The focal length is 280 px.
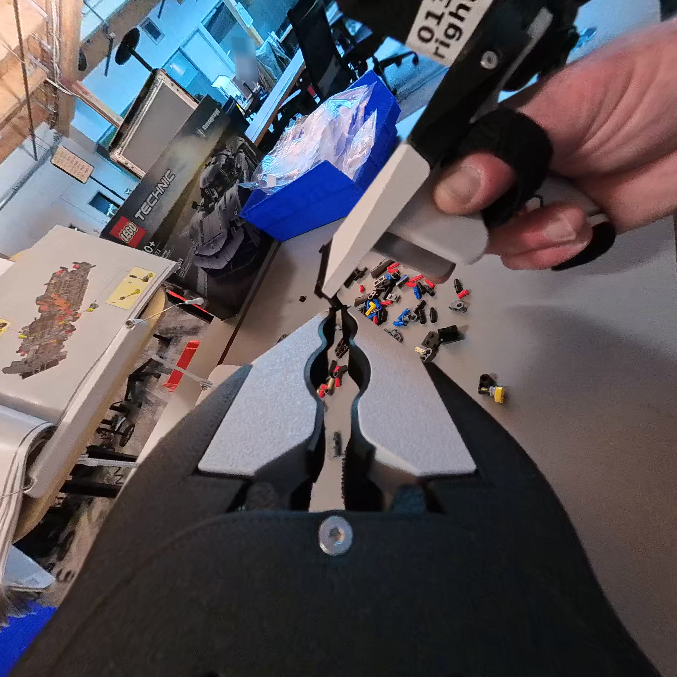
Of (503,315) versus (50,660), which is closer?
(50,660)

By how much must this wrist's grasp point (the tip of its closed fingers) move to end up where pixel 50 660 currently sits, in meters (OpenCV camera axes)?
(-0.040, 0.061, -0.112)

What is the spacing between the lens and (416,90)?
233.7cm

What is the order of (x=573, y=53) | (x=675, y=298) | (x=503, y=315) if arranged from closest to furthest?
1. (x=675, y=298)
2. (x=503, y=315)
3. (x=573, y=53)

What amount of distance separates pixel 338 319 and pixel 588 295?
0.746 feet

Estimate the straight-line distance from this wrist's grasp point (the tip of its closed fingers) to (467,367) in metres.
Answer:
0.142

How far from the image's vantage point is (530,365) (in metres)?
0.207

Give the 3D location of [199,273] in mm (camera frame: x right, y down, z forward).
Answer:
(-276, -130, 566)

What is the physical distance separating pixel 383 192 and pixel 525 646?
123mm

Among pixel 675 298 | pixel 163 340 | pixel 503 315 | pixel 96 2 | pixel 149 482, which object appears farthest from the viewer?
pixel 96 2

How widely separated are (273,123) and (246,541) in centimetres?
268.9

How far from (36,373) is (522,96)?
1.642 feet

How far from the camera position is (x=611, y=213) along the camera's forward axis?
139 millimetres

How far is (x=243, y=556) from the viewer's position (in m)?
0.047

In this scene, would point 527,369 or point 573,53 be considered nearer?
point 527,369

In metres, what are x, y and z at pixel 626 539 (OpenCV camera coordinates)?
(0.145, 0.101, 0.143)

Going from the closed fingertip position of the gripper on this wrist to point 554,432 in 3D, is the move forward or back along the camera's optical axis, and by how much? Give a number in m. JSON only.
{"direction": "forward", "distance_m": 0.029}

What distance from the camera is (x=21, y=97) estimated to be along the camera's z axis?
4648 mm

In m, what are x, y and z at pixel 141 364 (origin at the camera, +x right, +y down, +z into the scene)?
(-2.769, 0.364, 3.987)

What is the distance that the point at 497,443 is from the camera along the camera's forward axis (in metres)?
0.069

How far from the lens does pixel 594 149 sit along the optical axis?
0.116 meters

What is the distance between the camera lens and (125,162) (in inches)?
29.51

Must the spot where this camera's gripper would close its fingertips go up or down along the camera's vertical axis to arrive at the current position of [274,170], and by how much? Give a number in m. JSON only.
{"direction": "up", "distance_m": 0.304}

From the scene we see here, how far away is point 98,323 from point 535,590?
470 millimetres

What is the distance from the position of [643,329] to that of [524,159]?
5.94 inches

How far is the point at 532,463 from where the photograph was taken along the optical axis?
6.5 centimetres

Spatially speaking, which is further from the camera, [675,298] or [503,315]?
[503,315]
